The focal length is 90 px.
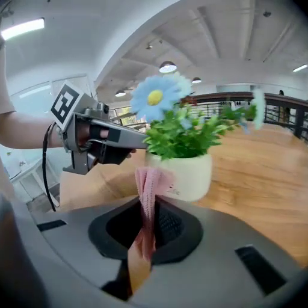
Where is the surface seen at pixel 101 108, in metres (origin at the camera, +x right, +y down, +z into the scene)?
(-0.101, -0.088, 0.149)

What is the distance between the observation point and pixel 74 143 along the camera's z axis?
123 mm

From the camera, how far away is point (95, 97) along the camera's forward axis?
5.797ft

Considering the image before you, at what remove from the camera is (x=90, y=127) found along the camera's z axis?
0.133 metres

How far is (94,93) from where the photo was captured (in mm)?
1750

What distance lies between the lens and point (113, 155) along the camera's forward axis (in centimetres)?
18.3

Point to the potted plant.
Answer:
(181,171)

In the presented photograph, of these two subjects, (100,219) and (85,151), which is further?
(85,151)

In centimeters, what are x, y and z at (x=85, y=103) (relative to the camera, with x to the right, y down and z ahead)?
(-11.9, -8.9, 12.3)

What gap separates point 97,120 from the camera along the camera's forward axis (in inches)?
5.14

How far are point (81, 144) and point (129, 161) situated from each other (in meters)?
0.189

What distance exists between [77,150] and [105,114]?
88 millimetres

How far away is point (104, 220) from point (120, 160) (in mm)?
152

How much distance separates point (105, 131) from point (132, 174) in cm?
15.3

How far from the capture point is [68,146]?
5.10 inches

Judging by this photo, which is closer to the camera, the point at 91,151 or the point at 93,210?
the point at 93,210

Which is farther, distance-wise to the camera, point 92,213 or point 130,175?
point 130,175

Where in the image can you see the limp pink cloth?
(149,183)

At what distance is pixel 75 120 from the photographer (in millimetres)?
114
